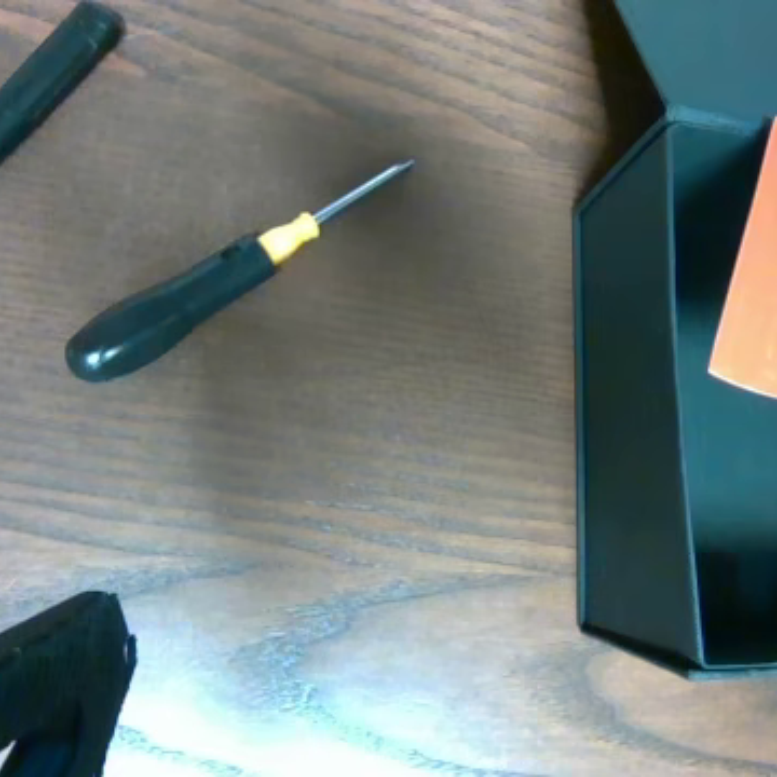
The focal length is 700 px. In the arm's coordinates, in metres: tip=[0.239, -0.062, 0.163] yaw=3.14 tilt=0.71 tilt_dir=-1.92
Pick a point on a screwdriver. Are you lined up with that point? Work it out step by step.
Screwdriver: at (130, 335)
Spot straight below the gripper: (337, 572)
Offset right in the picture ~ -0.076 m
Offset up in the picture ~ 0.080 m
Picture right, in the arm's axes = (cos(yaw), sin(yaw)) = (cos(3.14), sin(3.14)) = (-1.000, 0.002)
Picture up, in the arm's axes = (-sin(yaw), cos(yaw)) = (-0.002, -1.000)
Move = offset right * picture right + offset up * picture up = -0.076 * (-1.000, 0.002) + 0.080 * (-0.002, -1.000) = (0.076, -0.080) m
Goal = tip + move = (0.239, -0.062) + (0.076, -0.080) = (0.315, -0.142) m
Distance to move = sqrt(0.076**2 + (-0.080)**2) = 0.110 m
Lined up (within 0.02 m)? 0.110 >= 0.02, so no
